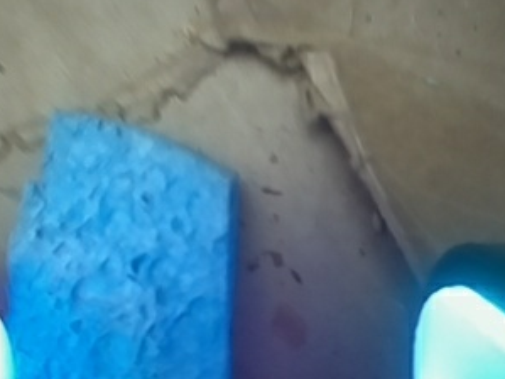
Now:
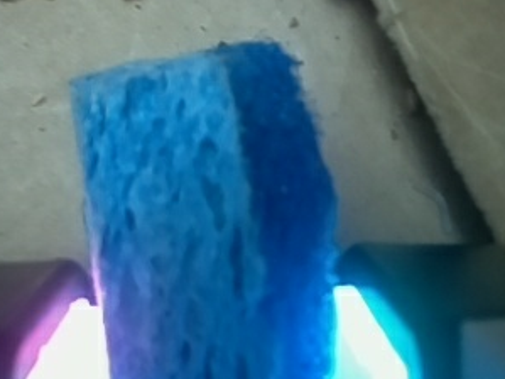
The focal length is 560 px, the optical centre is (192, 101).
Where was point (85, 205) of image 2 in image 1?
moved
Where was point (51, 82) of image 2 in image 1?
hidden
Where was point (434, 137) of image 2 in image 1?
[398, 255]
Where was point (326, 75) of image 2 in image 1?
[304, 204]
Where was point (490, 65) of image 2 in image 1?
[445, 191]
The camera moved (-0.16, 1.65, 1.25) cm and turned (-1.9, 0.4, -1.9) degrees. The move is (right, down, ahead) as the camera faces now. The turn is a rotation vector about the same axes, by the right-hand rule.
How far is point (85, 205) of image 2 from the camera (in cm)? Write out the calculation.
Same point in image 1: it moved, so can't triangulate
Estimated depth ≈ 6.6 cm
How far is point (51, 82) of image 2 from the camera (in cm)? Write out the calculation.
Same point in image 1: hidden, so can't triangulate
Estimated depth ≈ 7.0 cm
